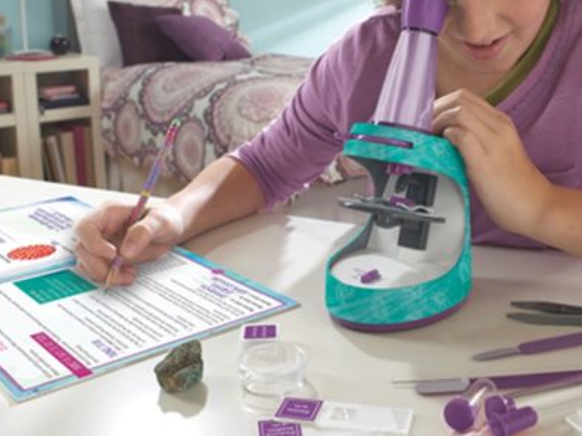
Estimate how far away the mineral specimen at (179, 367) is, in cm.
60.1
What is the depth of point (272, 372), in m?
0.60
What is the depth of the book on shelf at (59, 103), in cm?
323.8
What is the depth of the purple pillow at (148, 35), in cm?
346.3
